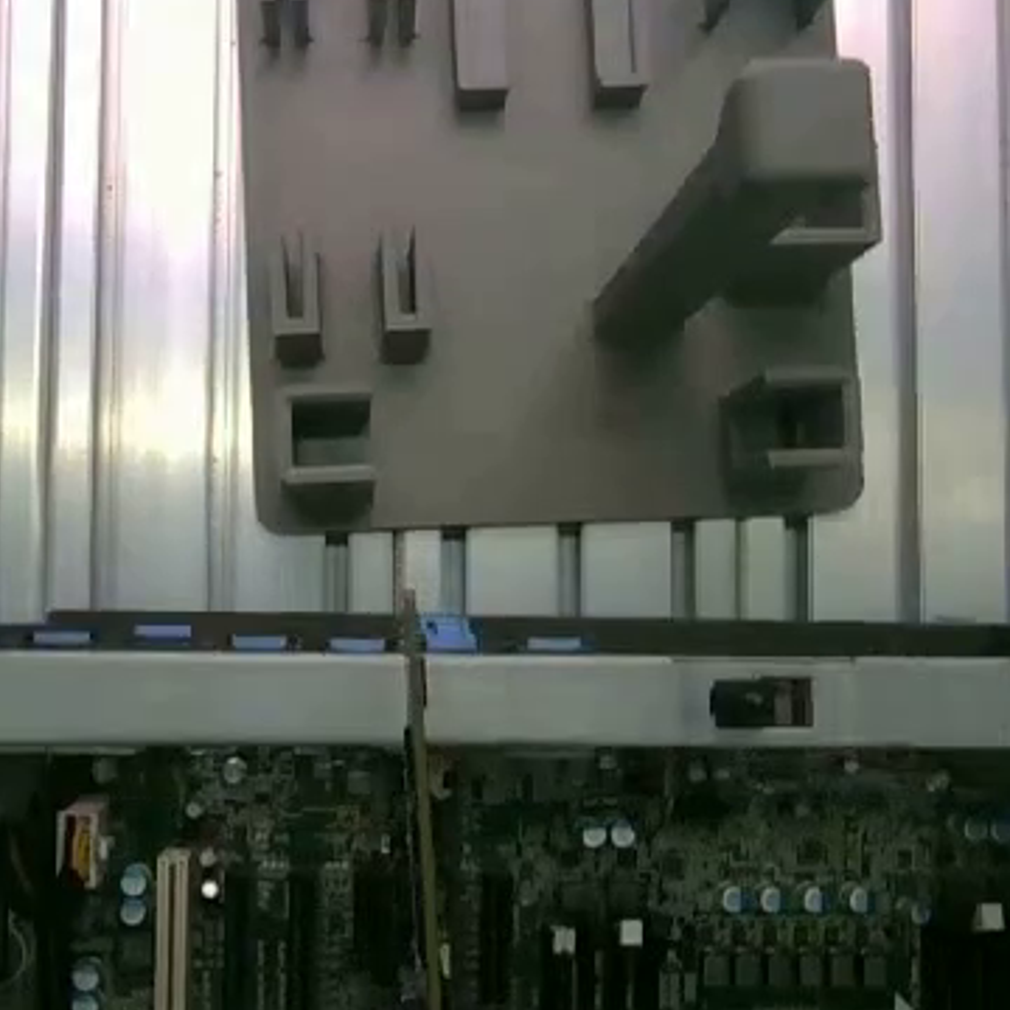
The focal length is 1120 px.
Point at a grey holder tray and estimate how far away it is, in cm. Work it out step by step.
Location: (559, 175)
Edge pixels: (250, 236), (876, 215)
Apparent span = sqrt((876 - 250)^2 + (236 - 215)^2) = 626 px
True span ≈ 20.0 cm
Depth = focal length * true span / apparent span = 1120 * 20.0 / 626 = 35.8 cm
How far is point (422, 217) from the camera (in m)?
0.375
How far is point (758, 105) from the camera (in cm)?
24.1
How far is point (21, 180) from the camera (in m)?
0.380
